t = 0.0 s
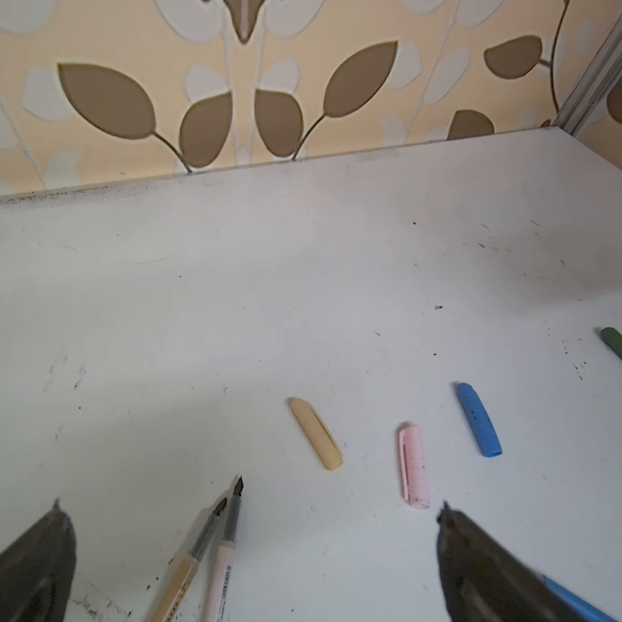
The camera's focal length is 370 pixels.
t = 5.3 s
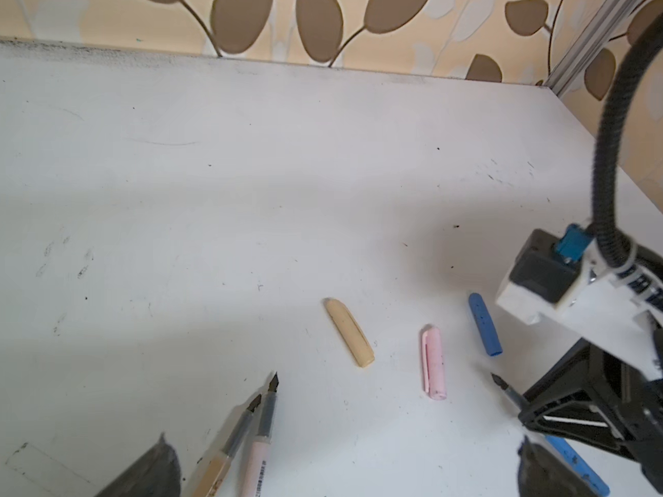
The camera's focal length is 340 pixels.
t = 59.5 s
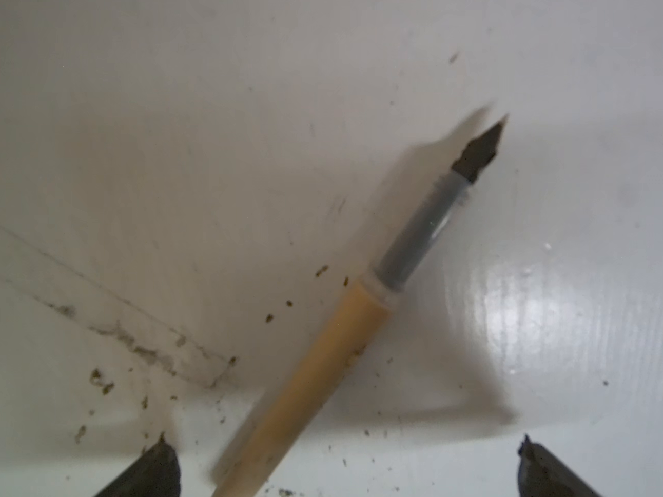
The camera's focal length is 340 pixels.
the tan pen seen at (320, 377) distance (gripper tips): 28 millimetres
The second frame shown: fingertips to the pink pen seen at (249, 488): 61 millimetres to the left / 121 millimetres down / 72 millimetres forward
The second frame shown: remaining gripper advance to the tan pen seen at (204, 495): 65 millimetres
